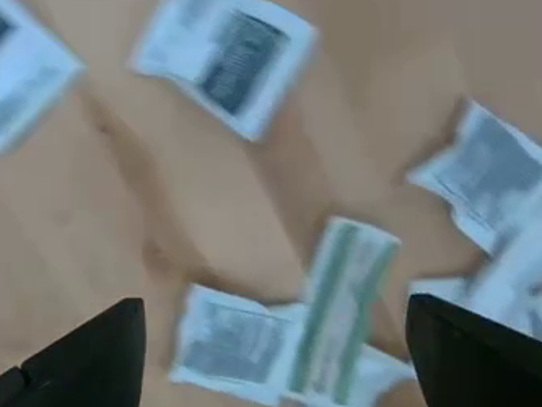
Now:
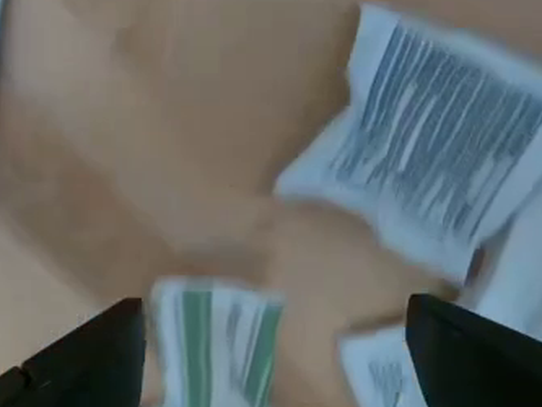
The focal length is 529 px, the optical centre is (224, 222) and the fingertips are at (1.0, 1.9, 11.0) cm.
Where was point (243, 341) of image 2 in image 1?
[368, 264]
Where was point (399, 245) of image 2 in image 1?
[462, 224]
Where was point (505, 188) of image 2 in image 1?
[518, 207]
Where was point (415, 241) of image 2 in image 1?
[471, 224]
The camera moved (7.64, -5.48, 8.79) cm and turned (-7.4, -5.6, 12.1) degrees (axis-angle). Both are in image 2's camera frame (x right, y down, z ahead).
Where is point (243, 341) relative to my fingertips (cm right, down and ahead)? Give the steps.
In image 1: (368, 264)
Lens distortion: small
Corrected for the turn = (368, 264) rotated by (7.4, 5.6, -12.1) degrees = (424, 158)
Disparity in y = 158 − 341 = -183 px
Pixels from centre = 158 − 222 = -64 px
Depth = (focal length × move down − pixels from centre × move ahead) ÷ disparity = (529 × (-5.48) − (-64) × 8.79) ÷ (-183) = (-2898.92 − (-562.56)) ÷ (-183) = -2336.36 ÷ (-183) = 12.8 cm
Right of the camera = (x − centre x) × depth ÷ focal length = (243 − 224) × 12.8 ÷ 529 = 0.5 cm
Down from the camera = (y − centre y) × depth ÷ focal length = (341 − 222) × 12.8 ÷ 529 = 2.9 cm
Offset = (right, down, depth) − fingertips = (0.5, 2.9, 12.8) − (1.0, 1.9, 11.0) = (-0.5, 1.0, 1.8) cm
Between the fingers? maybe
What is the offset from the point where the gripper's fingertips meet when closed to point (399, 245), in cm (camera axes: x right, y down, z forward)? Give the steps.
In image 1: (462, 224)
Lens distortion: small
Corrected for the turn = (462, 224) rotated by (7.4, 5.6, -12.1) degrees = (518, 95)
Disparity in y = 95 − 245 = -150 px
Pixels from centre = 95 − 222 = -127 px
Depth = (focal length × move down − pixels from centre × move ahead) ÷ disparity = (529 × (-5.48) − (-127) × 8.79) ÷ (-150) = (-2898.92 − (-1116.33)) ÷ (-150) = -1782.59 ÷ (-150) = 11.9 cm
Right of the camera = (x − centre x) × depth ÷ focal length = (399 − 224) × 11.9 ÷ 529 = 3.9 cm
Down from the camera = (y − centre y) × depth ÷ focal length = (245 − 222) × 11.9 ÷ 529 = 0.5 cm
Offset = (right, down, depth) − fingertips = (3.9, 0.5, 11.9) − (1.0, 1.9, 11.0) = (2.9, -1.4, 0.9) cm
Between the fingers? maybe
